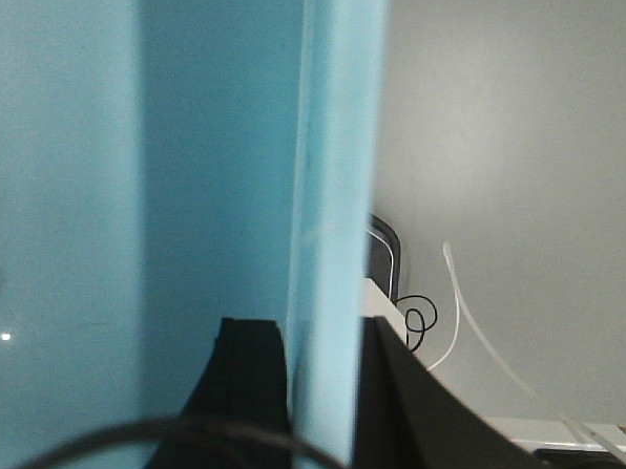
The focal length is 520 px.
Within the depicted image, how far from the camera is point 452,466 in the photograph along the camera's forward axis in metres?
0.068

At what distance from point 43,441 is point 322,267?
7.09 inches

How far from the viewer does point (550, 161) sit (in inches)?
37.83

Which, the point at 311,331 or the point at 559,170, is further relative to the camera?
the point at 559,170

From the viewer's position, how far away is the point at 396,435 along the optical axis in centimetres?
8.2

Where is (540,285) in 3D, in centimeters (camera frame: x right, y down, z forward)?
(42.8, 9.6, 99.2)

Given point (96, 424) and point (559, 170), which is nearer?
point (96, 424)

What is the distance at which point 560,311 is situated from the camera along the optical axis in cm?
100.3

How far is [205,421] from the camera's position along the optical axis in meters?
0.083

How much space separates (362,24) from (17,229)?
14.0cm

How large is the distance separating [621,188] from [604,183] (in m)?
0.045

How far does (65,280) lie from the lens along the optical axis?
0.178 metres

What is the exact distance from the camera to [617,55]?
1.024 meters

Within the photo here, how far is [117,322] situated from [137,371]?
0.029 metres

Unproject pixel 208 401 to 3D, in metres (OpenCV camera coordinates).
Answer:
(-0.017, 0.028, 0.087)

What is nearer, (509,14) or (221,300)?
(221,300)

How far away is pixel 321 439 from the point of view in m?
0.084

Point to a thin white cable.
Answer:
(457,322)
